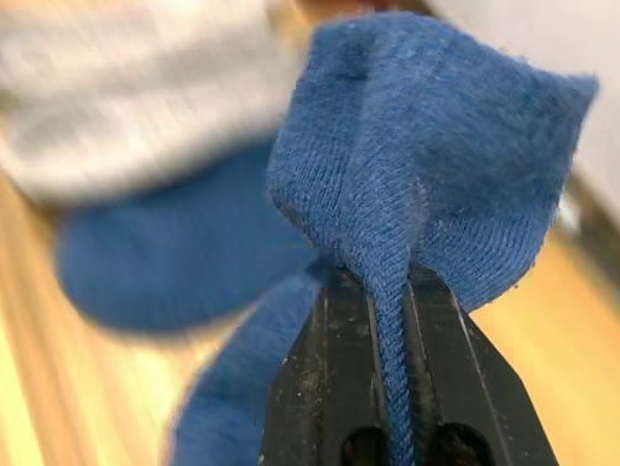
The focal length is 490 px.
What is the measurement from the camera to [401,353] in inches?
2.78

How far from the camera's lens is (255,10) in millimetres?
317

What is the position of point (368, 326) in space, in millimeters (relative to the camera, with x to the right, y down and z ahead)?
(9, 14, 70)

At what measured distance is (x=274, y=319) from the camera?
107 mm

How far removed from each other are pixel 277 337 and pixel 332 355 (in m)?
0.04

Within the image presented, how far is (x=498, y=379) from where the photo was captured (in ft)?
0.21

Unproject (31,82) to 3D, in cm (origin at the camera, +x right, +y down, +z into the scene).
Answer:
(-14.9, -8.1, 26.5)

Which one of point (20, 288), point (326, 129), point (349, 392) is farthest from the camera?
point (20, 288)

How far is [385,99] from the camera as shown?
0.298ft

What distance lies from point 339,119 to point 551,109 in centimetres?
4.1

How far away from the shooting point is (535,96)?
8.8 cm

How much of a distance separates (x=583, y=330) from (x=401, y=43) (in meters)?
0.23

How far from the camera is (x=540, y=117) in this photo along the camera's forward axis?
0.295 feet

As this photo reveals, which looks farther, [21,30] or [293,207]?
[21,30]

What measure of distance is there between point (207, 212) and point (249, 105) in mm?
72

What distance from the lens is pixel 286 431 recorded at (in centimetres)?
6.1

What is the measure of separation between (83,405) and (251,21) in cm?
24.2

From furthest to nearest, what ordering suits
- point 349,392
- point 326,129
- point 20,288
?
1. point 20,288
2. point 326,129
3. point 349,392

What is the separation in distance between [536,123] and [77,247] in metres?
0.21

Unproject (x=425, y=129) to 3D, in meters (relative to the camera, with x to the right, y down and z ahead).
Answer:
(0.021, -0.019, 0.088)

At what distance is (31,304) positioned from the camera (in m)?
0.23

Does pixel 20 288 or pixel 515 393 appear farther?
pixel 20 288

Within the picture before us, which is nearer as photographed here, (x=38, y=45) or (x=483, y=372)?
(x=483, y=372)
